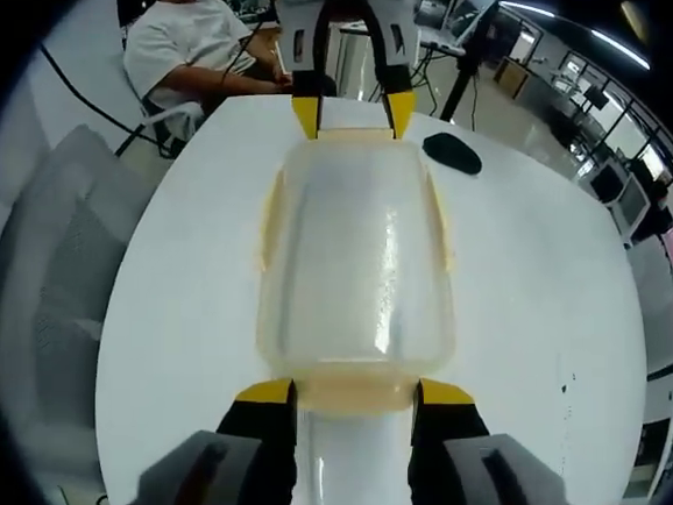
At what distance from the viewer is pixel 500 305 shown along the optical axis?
238 millimetres

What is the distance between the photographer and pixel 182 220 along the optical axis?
254 millimetres

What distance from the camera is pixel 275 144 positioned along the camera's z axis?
32.6 centimetres

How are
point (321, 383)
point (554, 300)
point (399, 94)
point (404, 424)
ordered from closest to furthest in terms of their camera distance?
point (321, 383) < point (399, 94) < point (404, 424) < point (554, 300)

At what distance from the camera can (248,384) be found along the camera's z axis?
182mm

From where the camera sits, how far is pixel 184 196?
10.68 inches

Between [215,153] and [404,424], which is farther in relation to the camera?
[215,153]

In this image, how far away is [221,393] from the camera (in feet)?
0.57

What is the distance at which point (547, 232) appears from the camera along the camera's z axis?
31.0cm

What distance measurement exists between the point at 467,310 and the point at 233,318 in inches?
9.40

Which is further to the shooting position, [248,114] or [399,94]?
[248,114]

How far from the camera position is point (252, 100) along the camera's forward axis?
39.4 cm

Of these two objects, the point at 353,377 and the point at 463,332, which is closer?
the point at 353,377

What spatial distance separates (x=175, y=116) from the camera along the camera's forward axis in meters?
0.59

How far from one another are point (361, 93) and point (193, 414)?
2098 mm

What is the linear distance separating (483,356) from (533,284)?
0.472 feet

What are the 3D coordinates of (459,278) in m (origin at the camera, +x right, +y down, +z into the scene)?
(0.138, 0.029, 0.250)

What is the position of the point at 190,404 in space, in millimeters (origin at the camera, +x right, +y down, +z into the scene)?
(-137, 137, 164)

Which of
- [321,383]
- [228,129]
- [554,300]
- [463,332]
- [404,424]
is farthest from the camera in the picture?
[228,129]

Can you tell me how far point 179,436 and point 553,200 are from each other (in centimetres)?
70.9

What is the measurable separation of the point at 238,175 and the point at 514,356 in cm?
40.8

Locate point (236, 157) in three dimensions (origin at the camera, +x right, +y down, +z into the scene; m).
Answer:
(-0.142, -0.135, 0.309)

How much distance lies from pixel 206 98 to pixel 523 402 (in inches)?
38.50
